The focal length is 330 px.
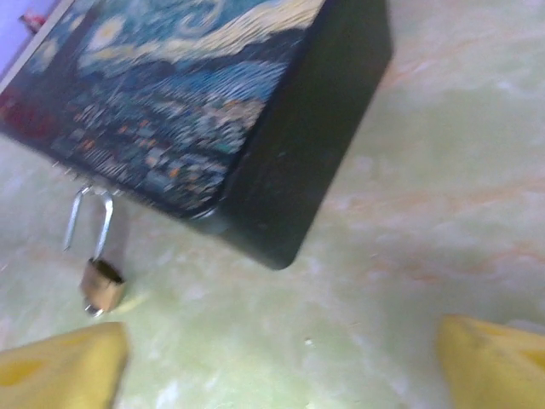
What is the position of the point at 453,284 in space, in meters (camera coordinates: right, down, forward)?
(0.084, 0.037, 0.154)

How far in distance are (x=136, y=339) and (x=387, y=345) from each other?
0.509 ft

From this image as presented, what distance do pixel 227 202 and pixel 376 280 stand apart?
0.301ft

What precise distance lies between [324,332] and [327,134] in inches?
4.05

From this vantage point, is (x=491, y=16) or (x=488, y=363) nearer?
(x=488, y=363)

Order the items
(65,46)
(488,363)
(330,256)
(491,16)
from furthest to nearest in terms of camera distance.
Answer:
(65,46), (491,16), (330,256), (488,363)

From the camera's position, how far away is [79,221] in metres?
0.288

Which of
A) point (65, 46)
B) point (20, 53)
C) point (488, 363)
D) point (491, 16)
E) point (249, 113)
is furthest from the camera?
point (20, 53)

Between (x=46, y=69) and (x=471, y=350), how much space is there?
0.293 m

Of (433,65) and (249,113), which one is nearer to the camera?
(249,113)

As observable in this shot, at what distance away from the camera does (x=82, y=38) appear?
230 millimetres

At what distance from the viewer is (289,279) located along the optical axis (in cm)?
18.8

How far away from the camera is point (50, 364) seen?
0.225 feet

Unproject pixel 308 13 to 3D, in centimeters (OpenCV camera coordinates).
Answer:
(1.5, -8.3, 14.2)

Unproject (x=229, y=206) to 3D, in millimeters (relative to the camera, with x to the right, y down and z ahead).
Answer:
(-17, 1, 125)

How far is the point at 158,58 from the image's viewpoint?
0.176m

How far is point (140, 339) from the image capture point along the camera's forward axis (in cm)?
21.2

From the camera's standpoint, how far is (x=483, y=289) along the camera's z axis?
5.84 inches

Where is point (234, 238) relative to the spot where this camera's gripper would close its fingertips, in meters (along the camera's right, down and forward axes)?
(-0.019, -0.023, 0.047)

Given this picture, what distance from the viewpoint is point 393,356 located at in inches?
5.99

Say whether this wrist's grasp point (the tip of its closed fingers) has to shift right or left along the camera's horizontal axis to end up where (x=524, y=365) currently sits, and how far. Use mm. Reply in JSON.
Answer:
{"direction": "right", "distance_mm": 47}

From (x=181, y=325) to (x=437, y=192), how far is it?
6.59 inches

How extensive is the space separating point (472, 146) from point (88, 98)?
0.218 m

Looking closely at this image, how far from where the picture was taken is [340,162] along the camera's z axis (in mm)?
201

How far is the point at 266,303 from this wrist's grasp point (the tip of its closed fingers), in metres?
0.097

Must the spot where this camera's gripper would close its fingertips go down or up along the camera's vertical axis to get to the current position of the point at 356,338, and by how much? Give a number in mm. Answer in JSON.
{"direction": "down", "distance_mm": 29}

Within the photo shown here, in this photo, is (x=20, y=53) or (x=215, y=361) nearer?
(x=215, y=361)
